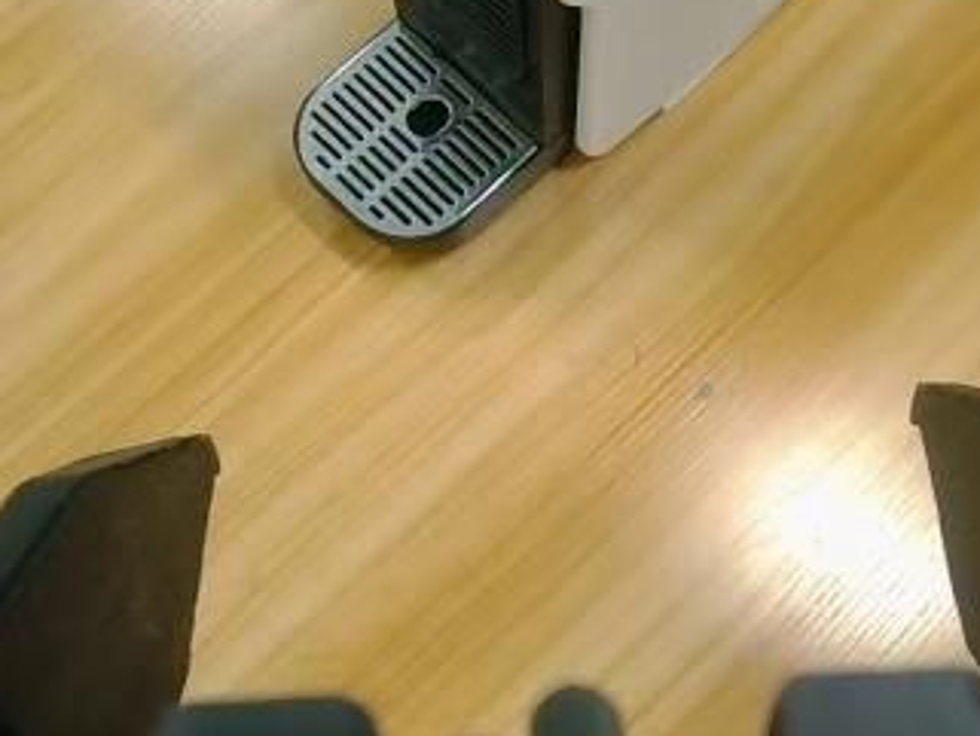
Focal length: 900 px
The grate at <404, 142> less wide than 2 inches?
no
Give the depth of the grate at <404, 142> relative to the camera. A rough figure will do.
15 inches.
